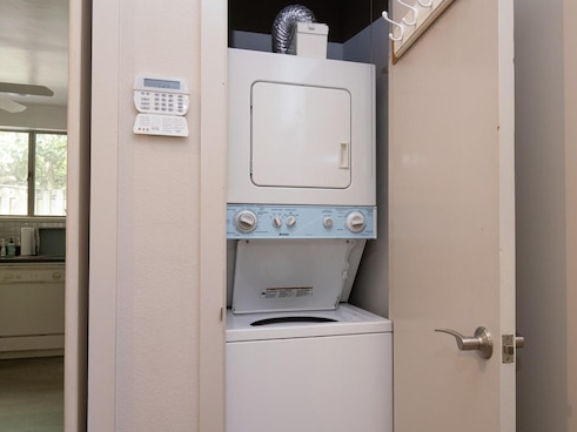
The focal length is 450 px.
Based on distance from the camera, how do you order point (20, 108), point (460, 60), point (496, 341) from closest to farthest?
point (496, 341) → point (460, 60) → point (20, 108)

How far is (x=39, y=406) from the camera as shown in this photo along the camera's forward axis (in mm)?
3425

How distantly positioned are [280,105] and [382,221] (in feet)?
2.23

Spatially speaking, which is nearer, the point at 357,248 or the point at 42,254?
the point at 357,248

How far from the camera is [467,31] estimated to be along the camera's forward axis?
114 cm

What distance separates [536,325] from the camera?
1.22m

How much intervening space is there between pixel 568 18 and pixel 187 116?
3.60 ft

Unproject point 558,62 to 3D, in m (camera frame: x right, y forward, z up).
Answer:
(0.72, 1.16, 0.41)

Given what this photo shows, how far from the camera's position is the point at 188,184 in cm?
143

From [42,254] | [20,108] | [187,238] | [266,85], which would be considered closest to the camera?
[187,238]

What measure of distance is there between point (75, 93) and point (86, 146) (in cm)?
16

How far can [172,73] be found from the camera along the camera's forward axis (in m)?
1.44

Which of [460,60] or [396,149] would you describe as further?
[396,149]

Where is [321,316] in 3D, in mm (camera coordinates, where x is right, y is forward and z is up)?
(145, 1925, -436)

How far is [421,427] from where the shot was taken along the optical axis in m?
1.38

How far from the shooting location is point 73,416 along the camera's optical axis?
1.33 meters

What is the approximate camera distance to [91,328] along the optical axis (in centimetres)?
135

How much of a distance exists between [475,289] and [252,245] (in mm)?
980

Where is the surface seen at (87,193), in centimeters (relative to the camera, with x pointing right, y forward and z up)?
(-61, 143, 7)

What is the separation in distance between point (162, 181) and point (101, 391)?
65 centimetres

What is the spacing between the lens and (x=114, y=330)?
136 cm

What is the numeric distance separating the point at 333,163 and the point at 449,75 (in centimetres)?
67

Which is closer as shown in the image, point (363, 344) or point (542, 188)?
point (542, 188)
